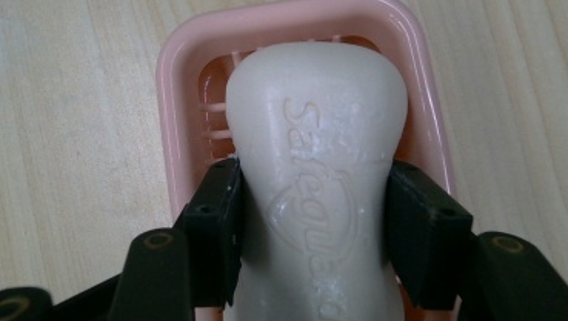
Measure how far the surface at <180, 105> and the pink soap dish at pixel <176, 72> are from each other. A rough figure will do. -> 10 millimetres
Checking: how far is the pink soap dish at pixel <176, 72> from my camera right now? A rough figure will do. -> 104 millimetres
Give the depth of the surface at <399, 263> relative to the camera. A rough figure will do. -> 76 millimetres
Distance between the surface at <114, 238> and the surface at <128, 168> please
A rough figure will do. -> 29 millimetres
